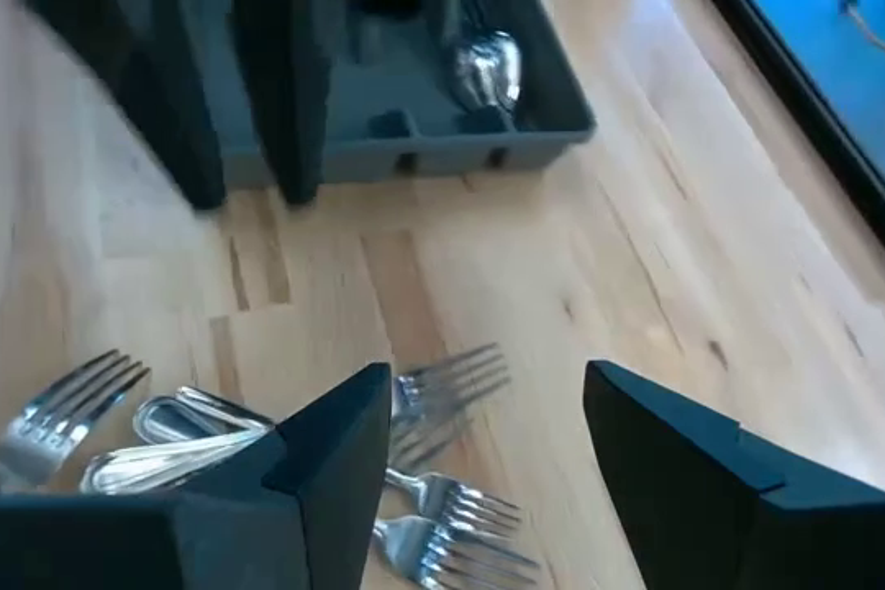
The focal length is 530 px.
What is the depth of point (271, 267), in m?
0.287
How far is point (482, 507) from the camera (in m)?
0.259
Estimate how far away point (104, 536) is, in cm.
3.4
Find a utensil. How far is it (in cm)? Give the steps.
Pixel: (449, 502)
Edges: (445, 521), (458, 481)
Apparent span = sqrt((458 - 445)**2 + (521 - 481)**2) = 42 px
True span ~ 2.0 cm
Depth = focal length * true span / apparent span = 530 * 2.0 / 42 = 25.2 cm
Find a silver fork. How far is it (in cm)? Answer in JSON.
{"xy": [45, 433], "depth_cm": 22.7}
